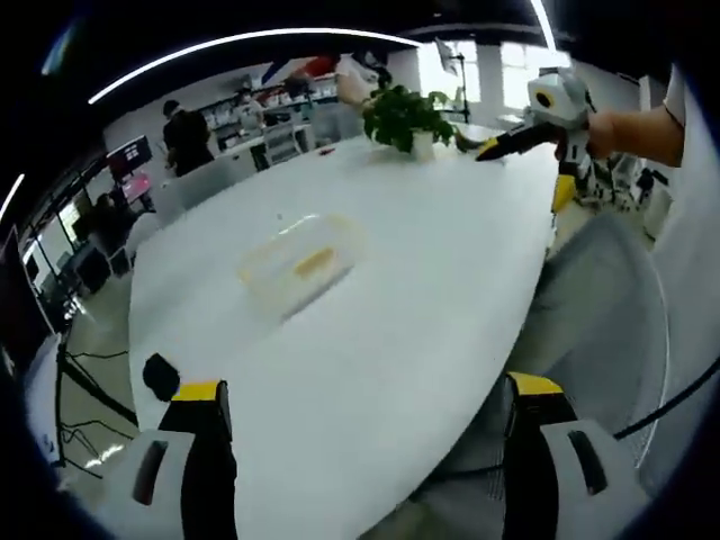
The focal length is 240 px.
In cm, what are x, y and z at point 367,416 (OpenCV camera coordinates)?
(0.1, 15.5, 22.2)

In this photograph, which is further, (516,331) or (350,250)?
(350,250)

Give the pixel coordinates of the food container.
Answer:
[300,263]

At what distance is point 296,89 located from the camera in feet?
9.967

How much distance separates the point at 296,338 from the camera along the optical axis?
0.309m

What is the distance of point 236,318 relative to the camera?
1.128ft

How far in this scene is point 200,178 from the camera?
2.826 ft

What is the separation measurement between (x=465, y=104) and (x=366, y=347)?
2445 mm

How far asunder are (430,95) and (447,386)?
93.1 cm

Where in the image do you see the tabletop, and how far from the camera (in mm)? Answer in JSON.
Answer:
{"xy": [428, 315], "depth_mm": 313}

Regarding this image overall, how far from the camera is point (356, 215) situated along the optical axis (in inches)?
21.30

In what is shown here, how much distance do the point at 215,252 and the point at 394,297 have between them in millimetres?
459

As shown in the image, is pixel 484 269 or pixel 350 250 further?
pixel 350 250

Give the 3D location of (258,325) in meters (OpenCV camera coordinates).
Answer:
(-0.163, 0.081, 0.330)

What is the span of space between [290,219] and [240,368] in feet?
1.290

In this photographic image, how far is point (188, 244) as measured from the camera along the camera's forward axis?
0.581 meters

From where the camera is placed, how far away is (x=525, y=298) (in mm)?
305

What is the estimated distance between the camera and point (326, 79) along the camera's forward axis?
12.811 ft
